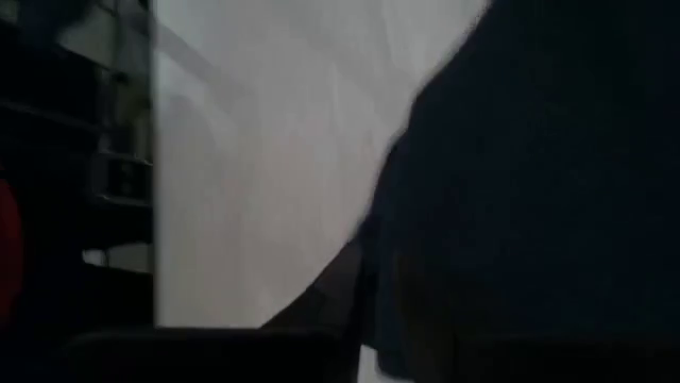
Measured from the camera, the farther of pixel 559,309 and pixel 228,252 is pixel 228,252.
Of pixel 258,89 and pixel 388,295, the one sitting further away is pixel 258,89.
In camera coordinates, pixel 250,101 has a depth of 0.276 meters.
Pixel 374,45 sits 0.224 meters from the camera.
The actual distance between pixel 250,101 and pixel 374,45 is close to 0.111 meters.
Relative to the camera, pixel 258,110 sits at a depth of 0.270 meters.
